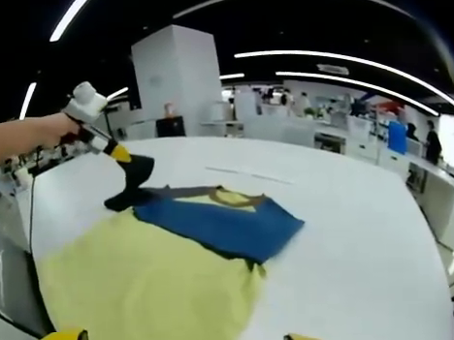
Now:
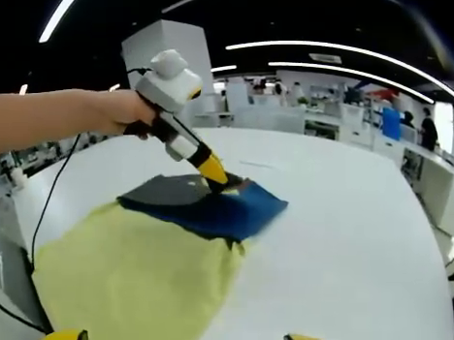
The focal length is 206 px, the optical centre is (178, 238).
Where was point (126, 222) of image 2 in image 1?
[141, 234]
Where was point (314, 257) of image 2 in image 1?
[331, 279]
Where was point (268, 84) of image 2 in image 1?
[275, 94]
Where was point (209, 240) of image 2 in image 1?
[228, 260]
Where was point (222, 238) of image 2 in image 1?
[242, 259]
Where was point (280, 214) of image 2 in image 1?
[298, 234]
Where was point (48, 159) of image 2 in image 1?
[54, 159]
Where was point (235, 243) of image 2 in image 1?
[256, 265]
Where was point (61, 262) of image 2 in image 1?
[70, 273]
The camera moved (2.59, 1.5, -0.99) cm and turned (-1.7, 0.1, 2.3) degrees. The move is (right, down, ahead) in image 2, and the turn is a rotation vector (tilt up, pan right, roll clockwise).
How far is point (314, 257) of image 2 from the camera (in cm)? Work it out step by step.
In image 1: (331, 279)
Lens distortion: too large to triangulate
Estimated depth ≈ 22.2 cm
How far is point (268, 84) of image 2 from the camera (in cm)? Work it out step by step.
In image 1: (275, 94)
Lens distortion: too large to triangulate
Estimated depth ≈ 361.0 cm
